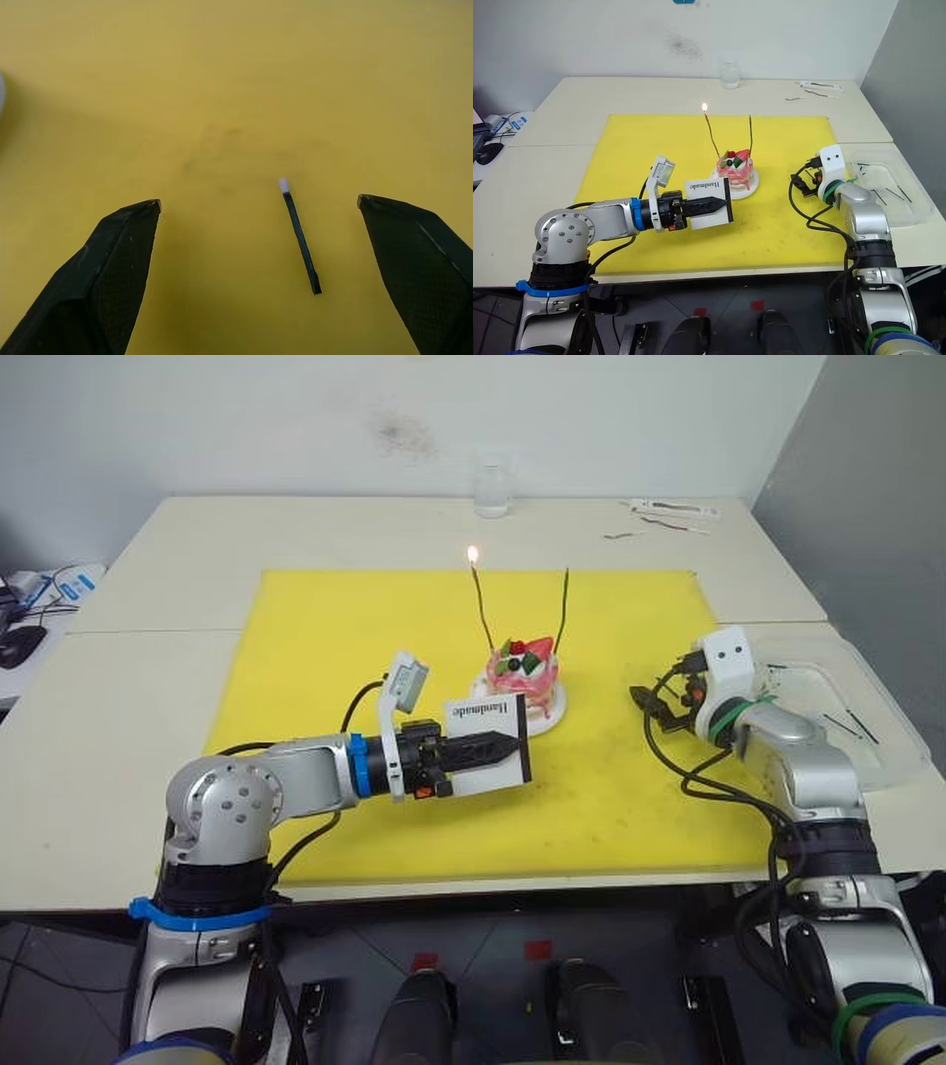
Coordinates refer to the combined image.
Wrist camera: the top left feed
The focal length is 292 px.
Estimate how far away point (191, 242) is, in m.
0.110
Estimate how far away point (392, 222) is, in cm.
8.3
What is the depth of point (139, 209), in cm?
8.6
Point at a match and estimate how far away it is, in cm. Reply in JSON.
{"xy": [301, 237], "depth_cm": 11.4}
